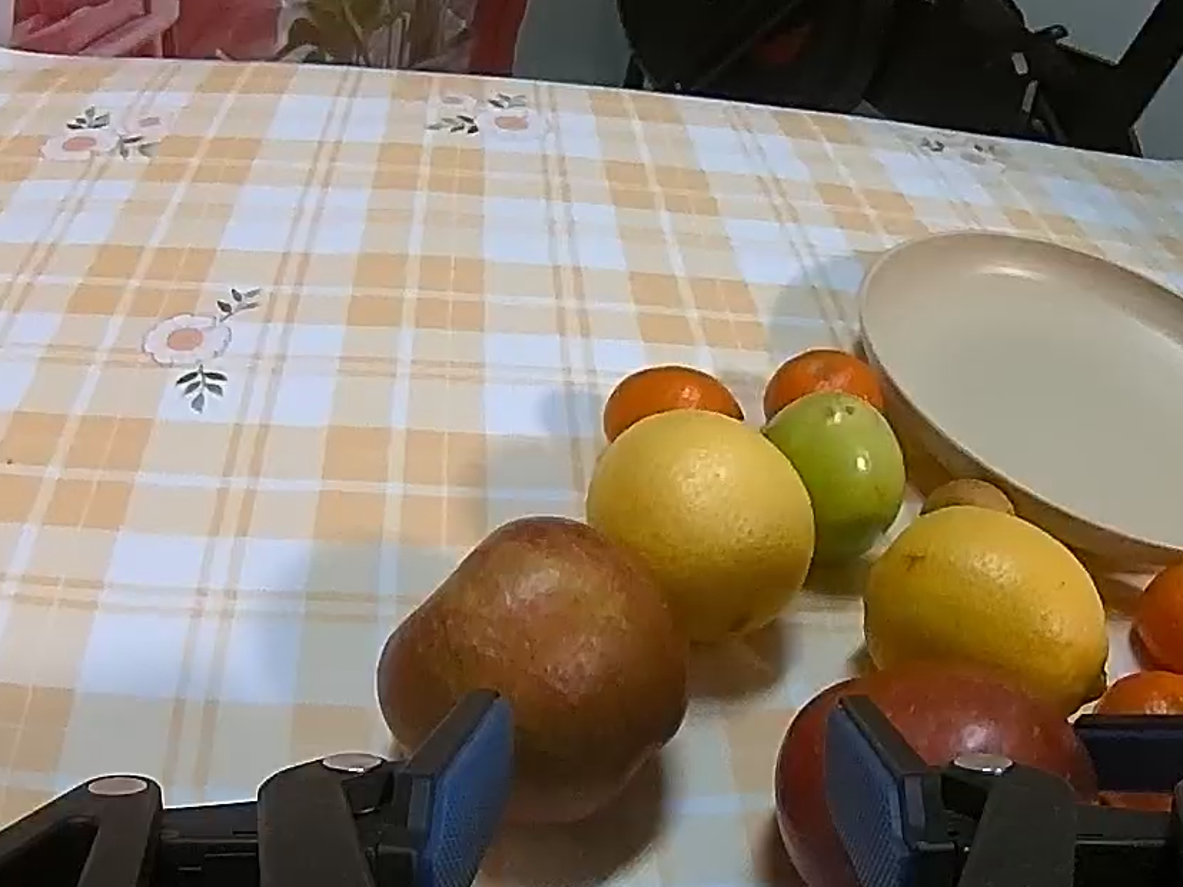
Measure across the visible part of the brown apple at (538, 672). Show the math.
Physical span ≈ 5.3 cm
Edge pixels: (442, 582), (639, 765)
Span in the image = √((639 - 442)² + (765 - 582)²) = 269 px
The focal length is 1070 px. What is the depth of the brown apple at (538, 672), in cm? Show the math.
Depth = focal length · physical span / span in the image = 1070 · 5.3 / 269 = 21.1 cm
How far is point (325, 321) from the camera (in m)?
0.354
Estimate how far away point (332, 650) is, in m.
0.253
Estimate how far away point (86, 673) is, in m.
0.231
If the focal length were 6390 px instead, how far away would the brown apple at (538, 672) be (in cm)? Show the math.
Depth = focal length · physical span / span in the image = 6390 · 5.3 / 269 = 125.9 cm
